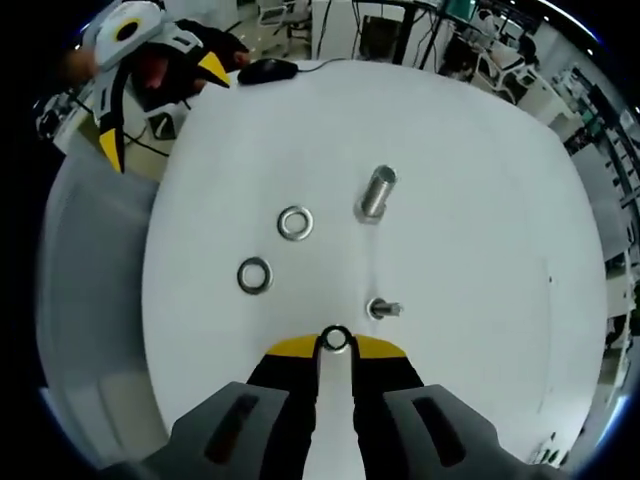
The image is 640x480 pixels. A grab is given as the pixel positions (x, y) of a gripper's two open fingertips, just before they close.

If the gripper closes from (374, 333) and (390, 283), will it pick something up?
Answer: Yes

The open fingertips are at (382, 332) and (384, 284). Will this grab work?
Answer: Yes

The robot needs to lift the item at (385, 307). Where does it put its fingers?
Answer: [[382, 290], [385, 327]]

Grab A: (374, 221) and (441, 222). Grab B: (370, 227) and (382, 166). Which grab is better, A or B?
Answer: B

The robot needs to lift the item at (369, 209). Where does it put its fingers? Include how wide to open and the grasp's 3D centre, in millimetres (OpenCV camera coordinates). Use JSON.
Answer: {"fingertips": [[352, 189], [400, 200]], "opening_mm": 43, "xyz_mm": [42, -42, 175]}

